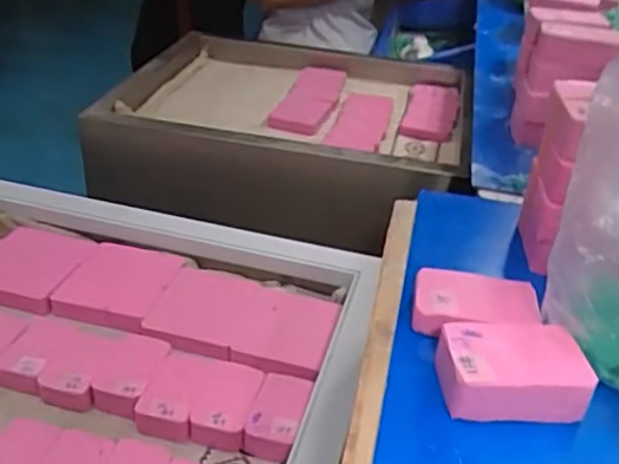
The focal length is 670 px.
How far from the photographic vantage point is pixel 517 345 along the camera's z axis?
34.8 cm

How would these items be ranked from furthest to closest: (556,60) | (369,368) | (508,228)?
(556,60) → (508,228) → (369,368)

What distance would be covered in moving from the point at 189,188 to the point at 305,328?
1.082 feet

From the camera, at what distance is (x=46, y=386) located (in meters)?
0.57

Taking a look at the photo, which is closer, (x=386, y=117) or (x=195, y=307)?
(x=195, y=307)

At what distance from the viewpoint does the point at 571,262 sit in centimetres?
32.4

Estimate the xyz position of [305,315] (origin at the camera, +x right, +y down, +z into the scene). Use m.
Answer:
(-0.004, 0.085, 0.672)

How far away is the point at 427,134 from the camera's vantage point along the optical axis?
952 mm

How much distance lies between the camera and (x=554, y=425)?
341 mm

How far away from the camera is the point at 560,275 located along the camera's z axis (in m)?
0.33

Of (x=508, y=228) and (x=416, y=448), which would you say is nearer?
(x=416, y=448)

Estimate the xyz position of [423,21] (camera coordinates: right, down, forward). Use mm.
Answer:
(234, -432, 1367)

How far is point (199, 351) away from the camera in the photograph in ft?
2.08

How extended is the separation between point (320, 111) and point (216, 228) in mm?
293

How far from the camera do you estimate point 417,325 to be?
1.277ft

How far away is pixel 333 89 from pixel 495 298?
67.4 centimetres

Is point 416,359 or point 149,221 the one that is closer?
point 416,359

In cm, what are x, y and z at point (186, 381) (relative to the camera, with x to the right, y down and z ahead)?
(-10.6, 12.9, 57.7)

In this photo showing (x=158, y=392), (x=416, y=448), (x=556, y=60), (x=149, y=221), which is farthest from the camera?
(x=149, y=221)

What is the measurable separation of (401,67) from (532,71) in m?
0.48

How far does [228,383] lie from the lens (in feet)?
1.91

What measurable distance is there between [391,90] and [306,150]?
36.2cm

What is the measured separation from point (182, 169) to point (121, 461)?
44.7 cm
